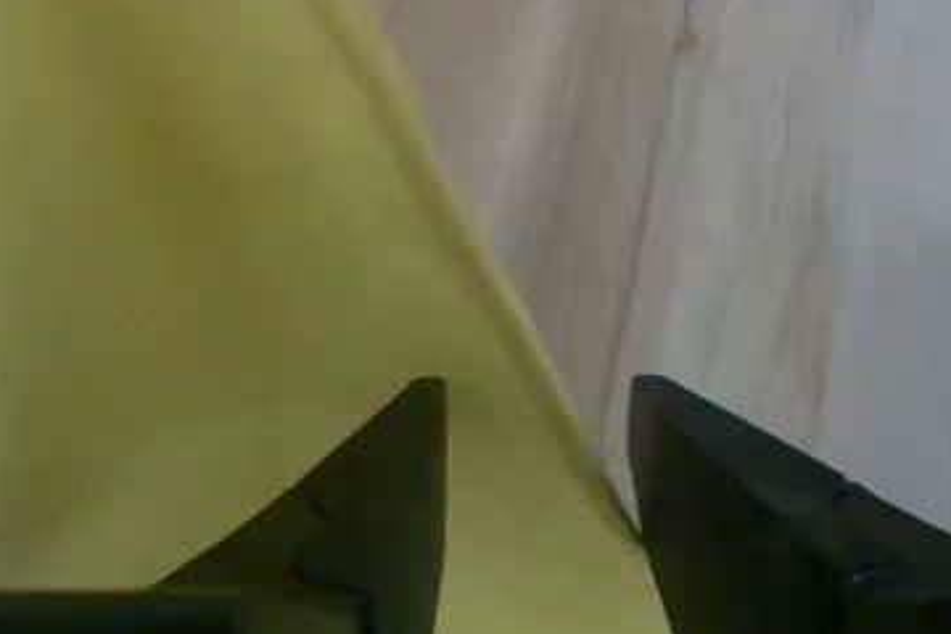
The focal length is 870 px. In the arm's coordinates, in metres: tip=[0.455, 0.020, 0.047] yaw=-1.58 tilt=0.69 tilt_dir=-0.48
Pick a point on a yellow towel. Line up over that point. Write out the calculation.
Yellow towel: at (43, 257)
Where the gripper would land: (404, 428)
Gap right in the picture ~ -0.065 m
Gap up in the picture ~ 0.027 m
Picture right, in the arm's axes = (cos(yaw), sin(yaw)) = (cos(-1.58), sin(-1.58)) = (-0.009, -1.000)
Picture up, in the arm's axes = (-sin(yaw), cos(yaw)) = (1.000, -0.009)
Move = gap right * picture right + gap up * picture up = -0.065 * (-0.009, -1.000) + 0.027 * (1.000, -0.009) = (0.028, 0.065) m
Goal = tip + move = (0.455, 0.020) + (0.028, 0.065) = (0.483, 0.085) m
Length of the move = sqrt(0.028**2 + 0.065**2) = 0.071 m
Already lined up (within 0.02 m)? 0.071 >= 0.02, so no
